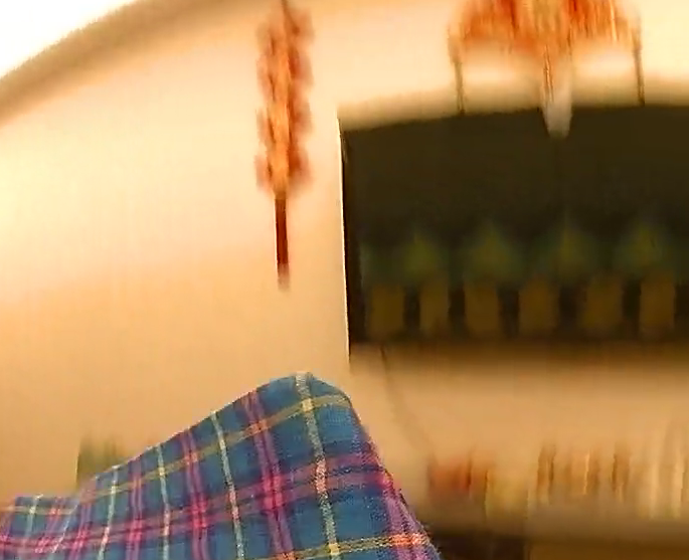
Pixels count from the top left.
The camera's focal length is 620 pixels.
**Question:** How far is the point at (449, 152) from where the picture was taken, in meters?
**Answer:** ~1.835 meters

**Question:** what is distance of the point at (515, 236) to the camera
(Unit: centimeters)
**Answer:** ~172.2 centimeters

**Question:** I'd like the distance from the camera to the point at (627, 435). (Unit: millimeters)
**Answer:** ~1573 millimeters

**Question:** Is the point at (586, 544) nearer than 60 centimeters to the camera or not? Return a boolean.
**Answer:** False

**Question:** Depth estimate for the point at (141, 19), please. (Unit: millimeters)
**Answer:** ~2507 millimeters

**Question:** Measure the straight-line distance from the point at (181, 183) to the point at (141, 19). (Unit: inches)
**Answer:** ~34.4 inches

